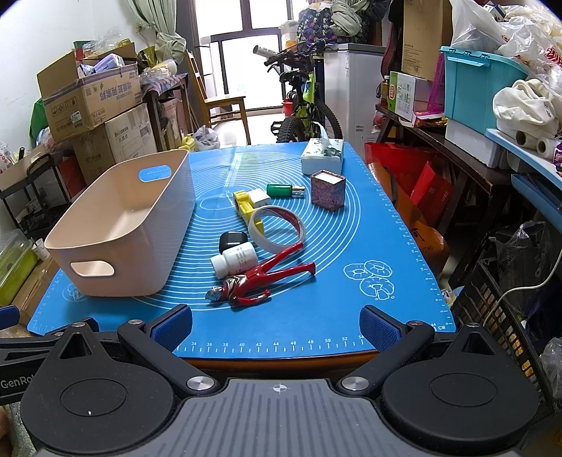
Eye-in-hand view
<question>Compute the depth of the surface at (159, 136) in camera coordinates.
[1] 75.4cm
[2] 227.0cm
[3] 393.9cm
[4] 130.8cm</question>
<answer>4</answer>
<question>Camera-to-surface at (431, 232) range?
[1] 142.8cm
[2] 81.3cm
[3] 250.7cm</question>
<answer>2</answer>
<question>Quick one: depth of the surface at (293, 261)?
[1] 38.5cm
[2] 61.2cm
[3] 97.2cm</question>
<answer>1</answer>
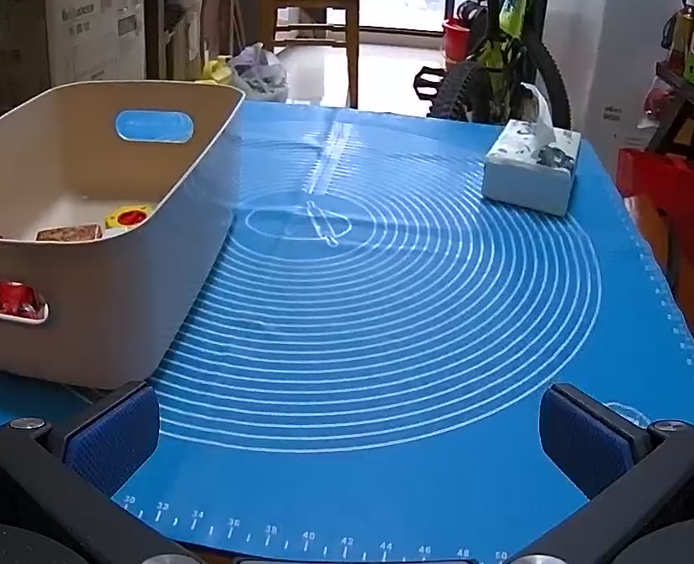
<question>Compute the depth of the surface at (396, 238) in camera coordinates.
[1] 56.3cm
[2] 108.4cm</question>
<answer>1</answer>
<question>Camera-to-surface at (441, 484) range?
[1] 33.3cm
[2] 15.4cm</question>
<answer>1</answer>
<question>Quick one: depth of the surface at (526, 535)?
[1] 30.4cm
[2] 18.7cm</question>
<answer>1</answer>
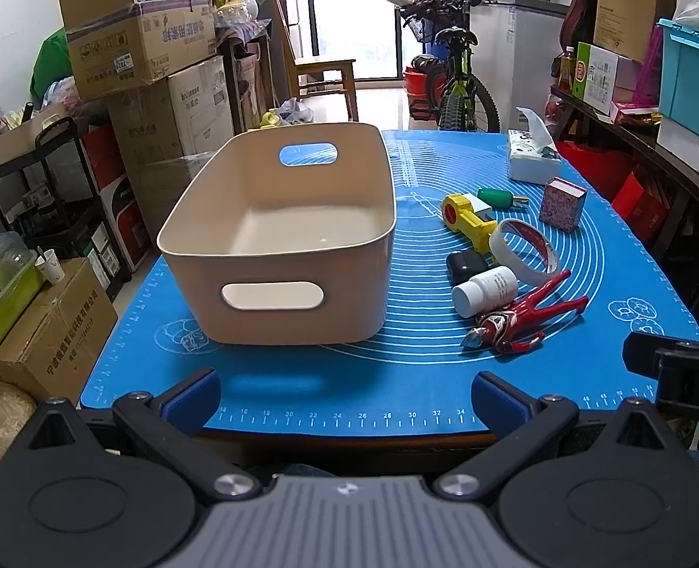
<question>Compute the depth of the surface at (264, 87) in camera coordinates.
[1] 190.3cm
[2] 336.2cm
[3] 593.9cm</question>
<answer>1</answer>
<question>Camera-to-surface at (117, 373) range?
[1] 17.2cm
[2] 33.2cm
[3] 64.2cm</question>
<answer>2</answer>
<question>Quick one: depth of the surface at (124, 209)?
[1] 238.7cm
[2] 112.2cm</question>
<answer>2</answer>
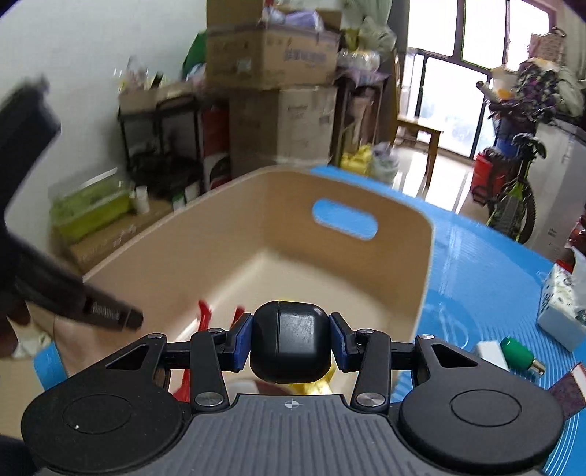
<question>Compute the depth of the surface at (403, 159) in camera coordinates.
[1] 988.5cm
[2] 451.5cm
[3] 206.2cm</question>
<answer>3</answer>
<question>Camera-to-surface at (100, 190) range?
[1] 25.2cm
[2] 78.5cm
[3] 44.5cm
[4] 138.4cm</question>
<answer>2</answer>
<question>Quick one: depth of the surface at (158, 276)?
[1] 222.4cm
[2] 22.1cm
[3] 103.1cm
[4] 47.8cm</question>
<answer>2</answer>
